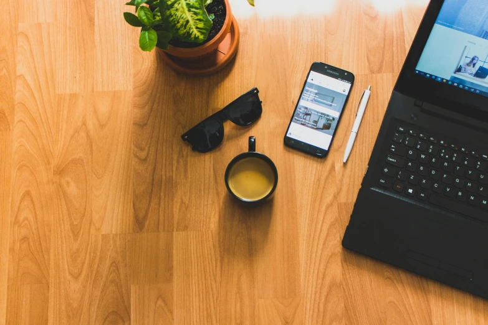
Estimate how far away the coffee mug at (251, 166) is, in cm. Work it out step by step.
Opposite edges: (268, 156), (234, 198)
Actual size across the view ≈ 9.3 cm
Size in pixels = √((268 - 234)² + (198 - 156)²) = 54 px
Focal length ≈ 400 px
Depth = focal length × actual size / size in pixels = 400 × 9.3 / 54 = 68.9 cm
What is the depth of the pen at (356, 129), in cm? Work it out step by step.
Opposite edges: (369, 85), (343, 163)
Actual size across the view ≈ 15.0 cm
Size in pixels = √((369 - 343)² + (163 - 85)²) = 82 px
Depth = focal length × actual size / size in pixels = 400 × 15.0 / 82 = 73.2 cm
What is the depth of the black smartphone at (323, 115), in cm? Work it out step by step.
Opposite edges: (335, 66), (303, 152)
Actual size across the view ≈ 17.0 cm
Size in pixels = √((335 - 303)² + (152 - 66)²) = 92 px
Depth = focal length × actual size / size in pixels = 400 × 17.0 / 92 = 73.9 cm
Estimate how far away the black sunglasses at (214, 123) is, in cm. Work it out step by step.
Opposite edges: (183, 140), (258, 90)
Actual size across the view ≈ 16.6 cm
Size in pixels = √((258 - 183)² + (140 - 90)²) = 90 px
Depth = focal length × actual size / size in pixels = 400 × 16.6 / 90 = 73.8 cm
